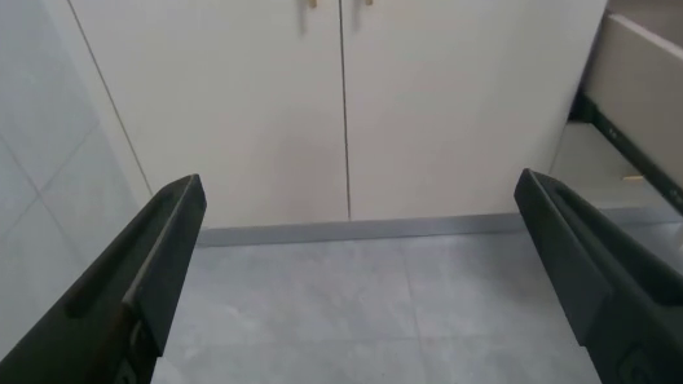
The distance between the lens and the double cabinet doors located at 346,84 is 28 inches.
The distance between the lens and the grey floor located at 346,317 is 34 inches.
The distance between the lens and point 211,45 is 26 inches.
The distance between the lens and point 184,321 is 34 inches.
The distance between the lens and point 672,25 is 27 inches.
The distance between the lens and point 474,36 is 26 inches.
